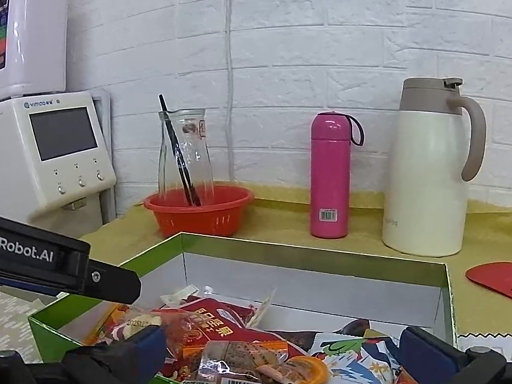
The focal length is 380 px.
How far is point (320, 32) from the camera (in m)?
0.58
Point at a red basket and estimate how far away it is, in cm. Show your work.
Location: (220, 219)
Opposite edges: (152, 211), (243, 210)
Apparent span = sqrt((243 - 152)^2 + (211 - 210)^2) = 91 px
Physical span ≈ 14.5 cm
Distance from the camera = focal length * physical span / apparent span = 380 * 14.5 / 91 = 60.5 cm
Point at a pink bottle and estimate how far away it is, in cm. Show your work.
Location: (333, 139)
Opposite edges: (336, 238), (337, 113)
Apparent span = sqrt((337 - 336)^2 + (238 - 113)^2) = 125 px
Physical span ≈ 19.9 cm
Distance from the camera = focal length * physical span / apparent span = 380 * 19.9 / 125 = 60.5 cm
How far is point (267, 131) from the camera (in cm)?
66.6
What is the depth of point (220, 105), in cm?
67.5
